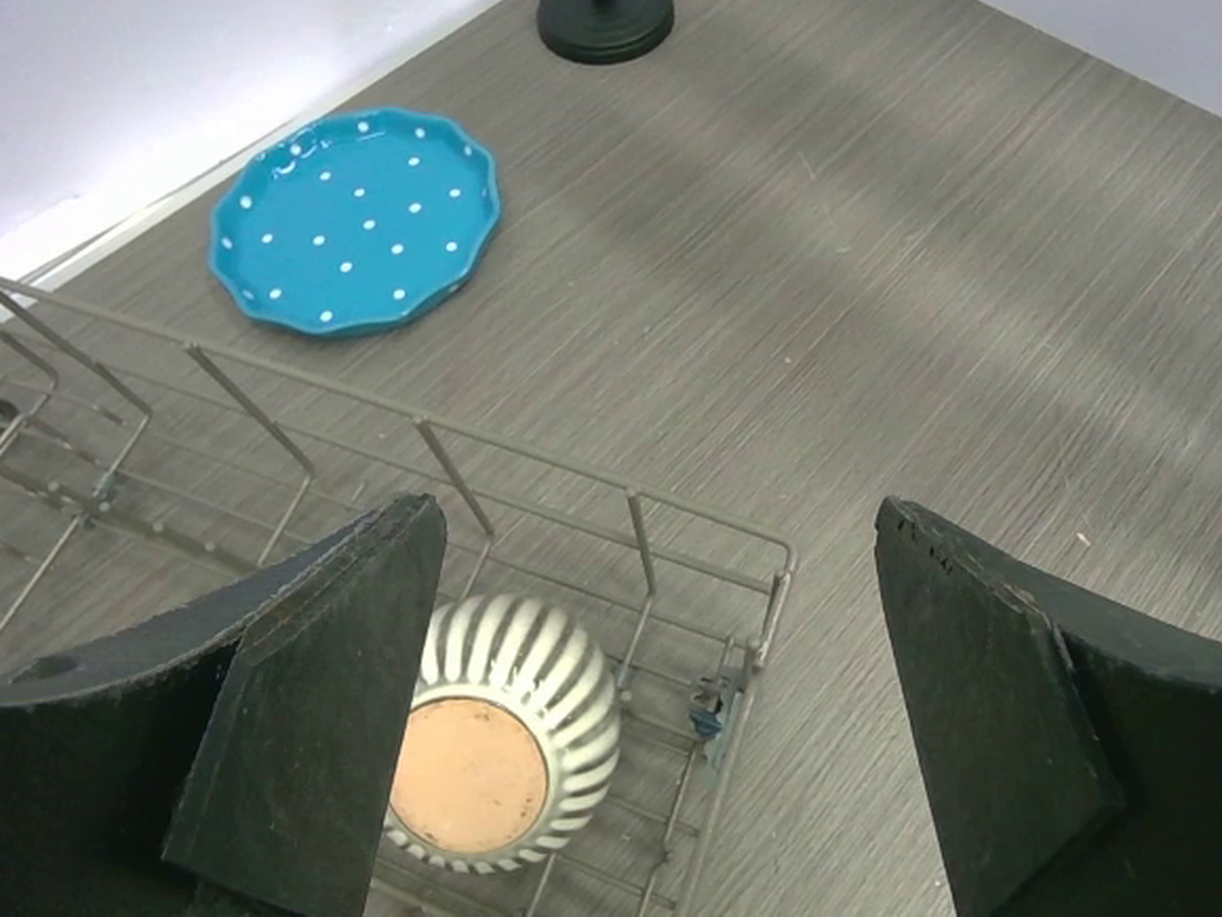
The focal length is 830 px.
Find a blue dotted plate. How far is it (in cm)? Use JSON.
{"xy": [359, 222], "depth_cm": 57.0}
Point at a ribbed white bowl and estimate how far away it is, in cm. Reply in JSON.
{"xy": [513, 654], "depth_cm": 29.4}
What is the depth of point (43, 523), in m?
0.478
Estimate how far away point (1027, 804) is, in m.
0.089
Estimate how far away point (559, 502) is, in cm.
47.3
